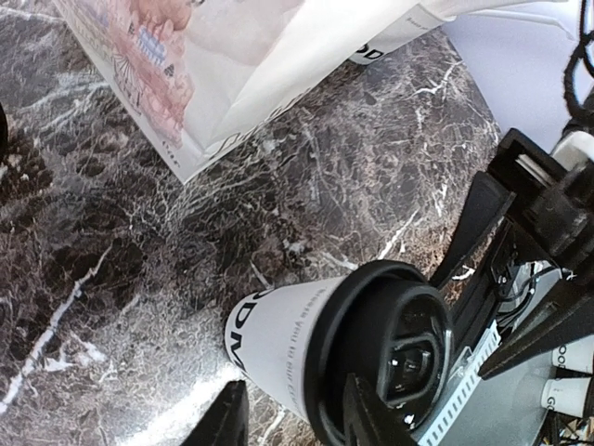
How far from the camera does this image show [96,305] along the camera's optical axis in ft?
0.56

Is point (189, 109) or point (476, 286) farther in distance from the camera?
point (476, 286)

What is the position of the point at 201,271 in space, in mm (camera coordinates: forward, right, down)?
(205, -58, 32)

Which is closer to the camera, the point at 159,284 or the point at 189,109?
the point at 189,109

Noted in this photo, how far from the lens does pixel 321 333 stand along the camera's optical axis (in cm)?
10.7

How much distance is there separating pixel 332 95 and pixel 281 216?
0.429ft

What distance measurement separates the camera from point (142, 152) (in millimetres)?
197

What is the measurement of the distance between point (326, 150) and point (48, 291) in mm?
236

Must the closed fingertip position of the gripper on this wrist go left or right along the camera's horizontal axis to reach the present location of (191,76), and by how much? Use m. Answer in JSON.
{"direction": "left", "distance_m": 0.040}

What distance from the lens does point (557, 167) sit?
0.11m

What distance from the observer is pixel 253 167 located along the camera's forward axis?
23.4cm

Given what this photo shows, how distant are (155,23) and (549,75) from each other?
608mm

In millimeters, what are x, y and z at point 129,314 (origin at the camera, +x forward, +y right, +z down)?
(179, -101, 57)

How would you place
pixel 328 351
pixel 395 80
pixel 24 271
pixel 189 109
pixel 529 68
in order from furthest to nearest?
pixel 529 68 > pixel 395 80 > pixel 24 271 > pixel 189 109 > pixel 328 351

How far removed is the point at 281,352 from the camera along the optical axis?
0.399 feet

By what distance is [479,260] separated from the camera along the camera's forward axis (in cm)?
35.6

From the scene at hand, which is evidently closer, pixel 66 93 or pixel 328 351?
pixel 328 351

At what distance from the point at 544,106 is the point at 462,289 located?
399mm

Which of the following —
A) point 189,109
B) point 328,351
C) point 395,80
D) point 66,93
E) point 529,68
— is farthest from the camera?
point 529,68

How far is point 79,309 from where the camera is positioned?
0.16 m

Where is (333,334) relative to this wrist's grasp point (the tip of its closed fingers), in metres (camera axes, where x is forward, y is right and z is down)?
(0.015, 0.013, -0.015)

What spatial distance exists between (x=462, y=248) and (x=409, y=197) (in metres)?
0.17

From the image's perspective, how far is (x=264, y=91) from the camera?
4.93 inches

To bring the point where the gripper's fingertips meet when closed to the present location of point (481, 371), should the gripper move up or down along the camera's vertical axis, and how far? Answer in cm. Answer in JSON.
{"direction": "down", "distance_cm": 2.8}

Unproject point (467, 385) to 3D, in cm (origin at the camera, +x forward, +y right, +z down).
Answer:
(31.5, 21.9, 19.8)

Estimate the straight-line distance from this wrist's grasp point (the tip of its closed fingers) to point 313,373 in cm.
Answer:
1.1

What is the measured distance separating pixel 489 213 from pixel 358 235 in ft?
0.47
